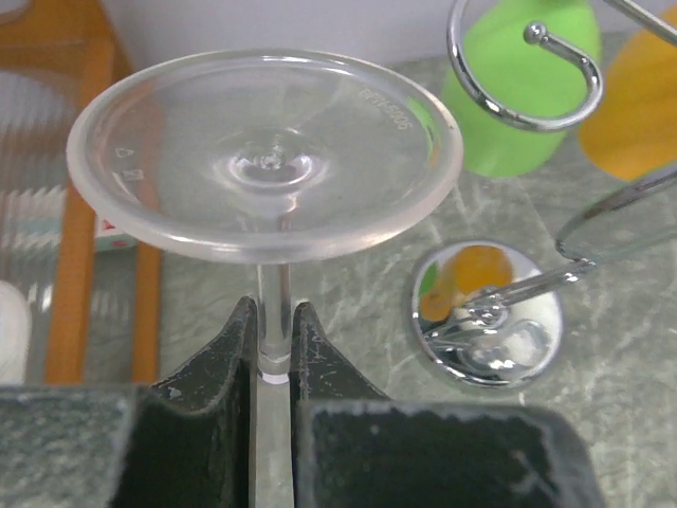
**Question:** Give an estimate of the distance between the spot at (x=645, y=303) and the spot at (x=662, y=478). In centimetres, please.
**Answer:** About 15 cm, straight-line.

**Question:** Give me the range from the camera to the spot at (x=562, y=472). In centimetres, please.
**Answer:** Close to 3 cm.

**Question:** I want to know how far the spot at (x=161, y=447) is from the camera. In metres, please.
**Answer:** Estimated at 0.04 m.

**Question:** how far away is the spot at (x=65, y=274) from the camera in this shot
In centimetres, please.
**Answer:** About 28 cm.

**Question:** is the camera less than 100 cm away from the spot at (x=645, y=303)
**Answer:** yes

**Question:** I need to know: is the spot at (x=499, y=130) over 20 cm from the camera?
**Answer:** yes

